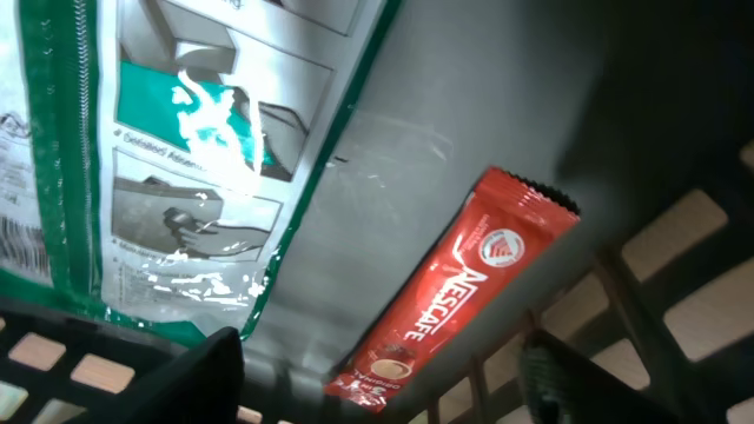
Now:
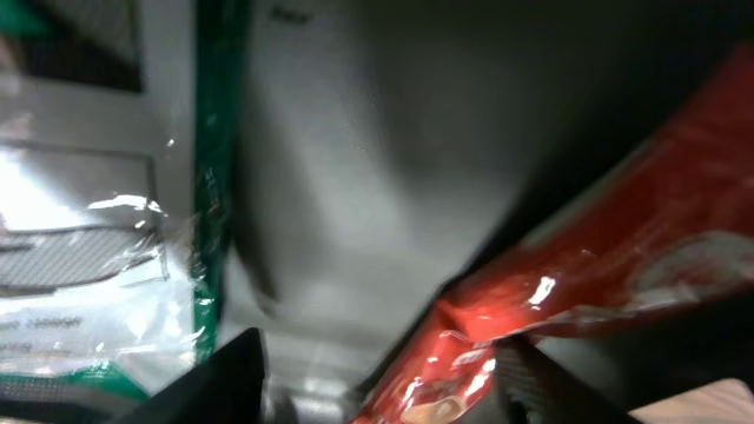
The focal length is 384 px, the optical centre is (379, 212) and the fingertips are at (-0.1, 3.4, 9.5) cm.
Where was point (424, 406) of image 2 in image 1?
[386, 361]
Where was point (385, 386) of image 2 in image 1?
[362, 349]
